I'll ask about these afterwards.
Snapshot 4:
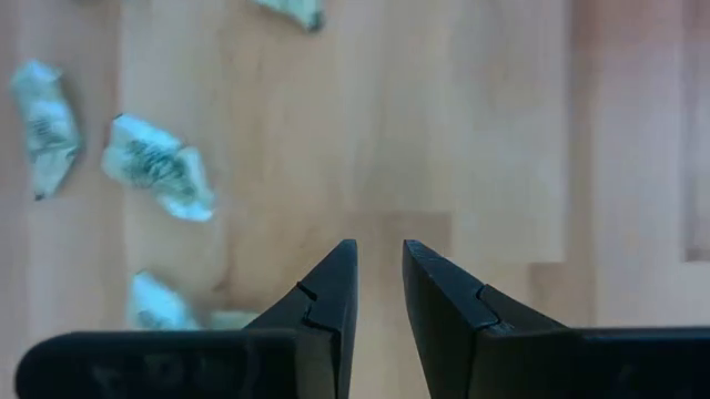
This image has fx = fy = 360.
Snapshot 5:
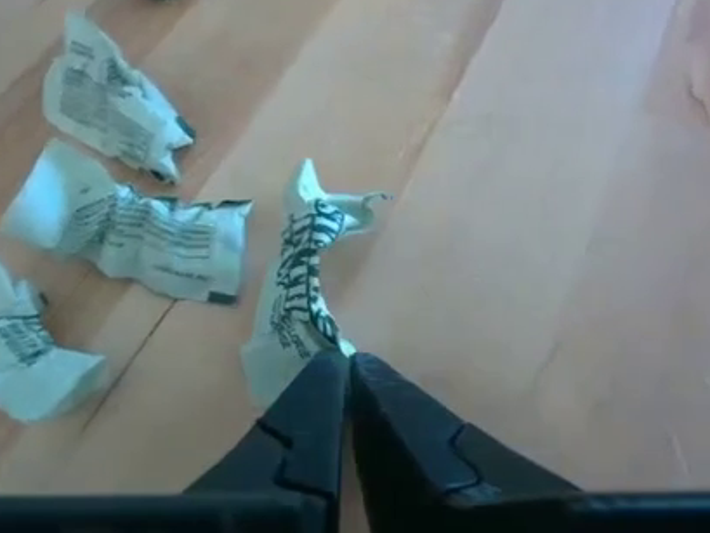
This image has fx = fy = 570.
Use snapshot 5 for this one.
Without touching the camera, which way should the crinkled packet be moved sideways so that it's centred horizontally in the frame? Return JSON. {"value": "right"}
